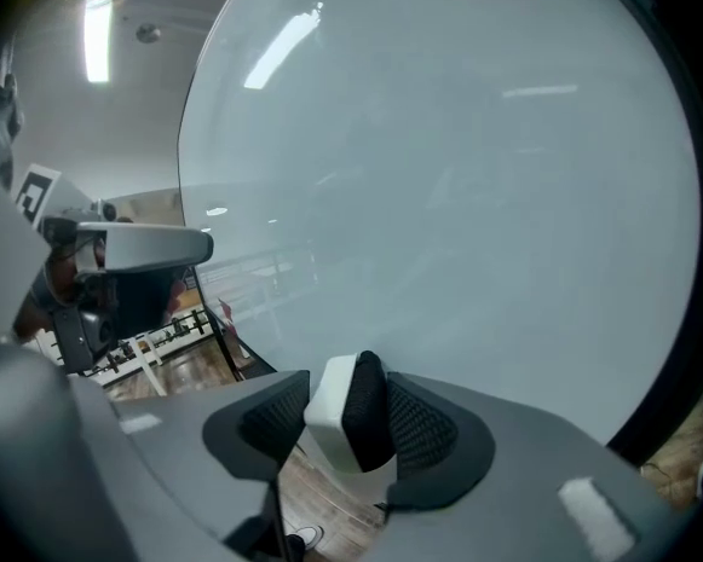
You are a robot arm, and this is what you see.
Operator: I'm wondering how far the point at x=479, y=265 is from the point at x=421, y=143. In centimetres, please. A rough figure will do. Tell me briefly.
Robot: About 6 cm.
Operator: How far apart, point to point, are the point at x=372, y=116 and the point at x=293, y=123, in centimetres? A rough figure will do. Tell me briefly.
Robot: About 7 cm.
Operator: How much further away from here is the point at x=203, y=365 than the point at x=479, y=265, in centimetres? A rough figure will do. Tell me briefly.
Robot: The gap is 156 cm.
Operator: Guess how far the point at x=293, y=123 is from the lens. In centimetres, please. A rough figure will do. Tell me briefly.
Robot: That's 11 cm.
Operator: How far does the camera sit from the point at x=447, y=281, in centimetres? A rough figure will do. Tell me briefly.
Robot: The camera is 8 cm from the point at x=447, y=281.
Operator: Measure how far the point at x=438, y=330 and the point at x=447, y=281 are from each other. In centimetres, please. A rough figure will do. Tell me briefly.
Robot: 3 cm or so.
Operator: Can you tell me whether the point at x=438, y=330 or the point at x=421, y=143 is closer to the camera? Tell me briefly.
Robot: The point at x=421, y=143, I think.
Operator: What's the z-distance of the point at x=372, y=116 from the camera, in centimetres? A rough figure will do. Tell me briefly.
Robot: Somewhere near 8 cm.
